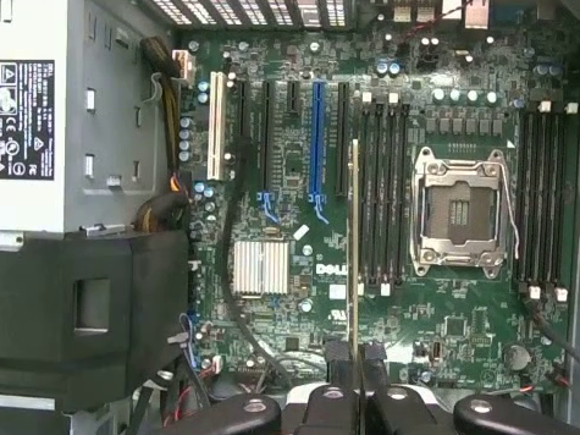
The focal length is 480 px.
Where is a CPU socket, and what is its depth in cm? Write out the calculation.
Pixel: (459, 204)
Edges: (457, 265), (461, 160)
Size in pixels = sqrt((461 - 457)**2 + (265 - 160)**2) = 105 px
True size ~ 8.3 cm
Depth = focal length * true size / size in pixels = 480 * 8.3 / 105 = 37.9 cm
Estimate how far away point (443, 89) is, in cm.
38.3
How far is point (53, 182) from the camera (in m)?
0.256
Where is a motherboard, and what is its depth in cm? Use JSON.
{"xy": [459, 116], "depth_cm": 38.2}
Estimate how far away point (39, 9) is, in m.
0.253
